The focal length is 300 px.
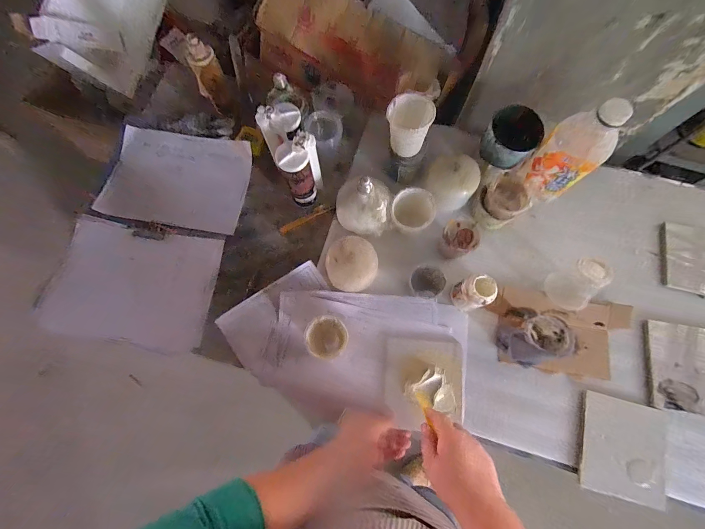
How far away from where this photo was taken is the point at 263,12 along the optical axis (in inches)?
25.69

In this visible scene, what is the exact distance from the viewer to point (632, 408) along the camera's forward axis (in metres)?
0.514

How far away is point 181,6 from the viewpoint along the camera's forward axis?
40.80 inches

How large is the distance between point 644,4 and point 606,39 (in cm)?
5.4

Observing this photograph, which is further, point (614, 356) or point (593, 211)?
point (593, 211)

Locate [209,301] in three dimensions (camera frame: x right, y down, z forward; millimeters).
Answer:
(-278, 72, 584)

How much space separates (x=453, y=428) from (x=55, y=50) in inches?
53.80

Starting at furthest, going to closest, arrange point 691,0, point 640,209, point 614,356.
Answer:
point 640,209 > point 614,356 > point 691,0

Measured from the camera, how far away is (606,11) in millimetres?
452

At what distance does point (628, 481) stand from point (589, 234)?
1.418 feet

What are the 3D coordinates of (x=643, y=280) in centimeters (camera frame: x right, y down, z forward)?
(55.8, 3.1, 58.1)

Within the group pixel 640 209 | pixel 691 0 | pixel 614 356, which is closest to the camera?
pixel 691 0

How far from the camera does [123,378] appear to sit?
3.583ft

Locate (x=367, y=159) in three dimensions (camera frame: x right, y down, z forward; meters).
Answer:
(0.032, -0.228, 0.655)

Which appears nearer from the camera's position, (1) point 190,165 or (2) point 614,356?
(2) point 614,356

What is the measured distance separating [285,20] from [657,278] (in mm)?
932

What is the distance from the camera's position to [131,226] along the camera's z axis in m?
0.612

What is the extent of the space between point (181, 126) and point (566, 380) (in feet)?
3.029

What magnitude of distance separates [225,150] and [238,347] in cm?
41.9

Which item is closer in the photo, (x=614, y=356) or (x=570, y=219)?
(x=614, y=356)

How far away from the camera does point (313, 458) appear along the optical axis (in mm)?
434

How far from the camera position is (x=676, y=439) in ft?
1.642

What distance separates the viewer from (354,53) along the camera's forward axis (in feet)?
2.251
